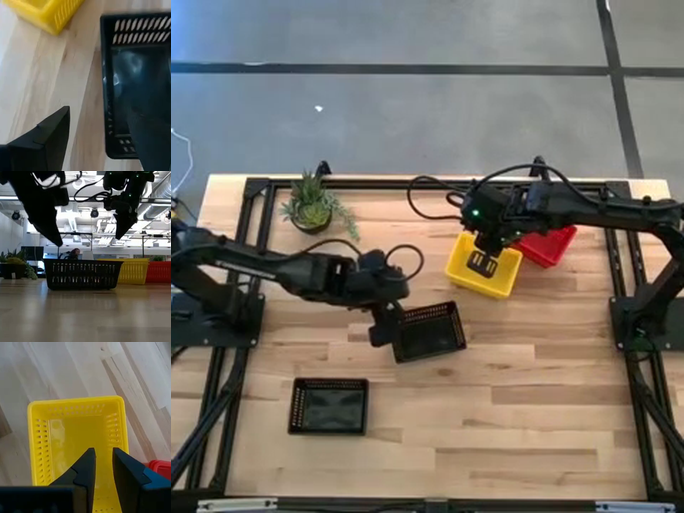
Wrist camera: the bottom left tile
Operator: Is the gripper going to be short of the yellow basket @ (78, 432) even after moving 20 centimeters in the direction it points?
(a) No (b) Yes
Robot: a
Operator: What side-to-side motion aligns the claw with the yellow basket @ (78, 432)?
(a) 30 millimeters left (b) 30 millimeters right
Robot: a
